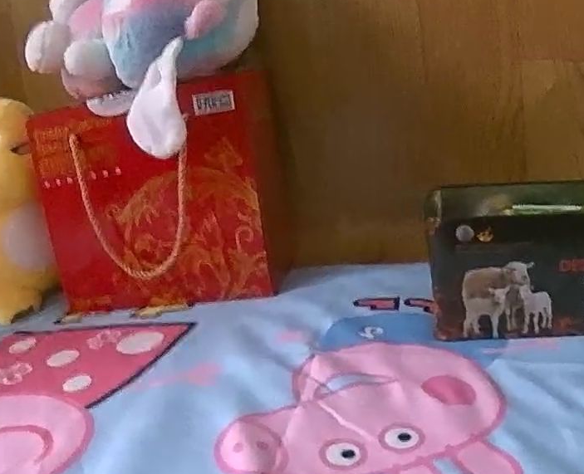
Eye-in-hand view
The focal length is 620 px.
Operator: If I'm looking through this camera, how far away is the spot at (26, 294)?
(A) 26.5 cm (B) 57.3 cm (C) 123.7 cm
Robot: B
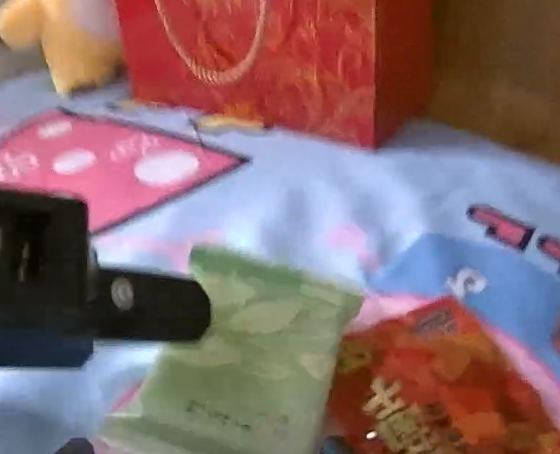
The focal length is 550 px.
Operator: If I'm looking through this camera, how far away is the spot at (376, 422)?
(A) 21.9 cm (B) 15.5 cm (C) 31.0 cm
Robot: B
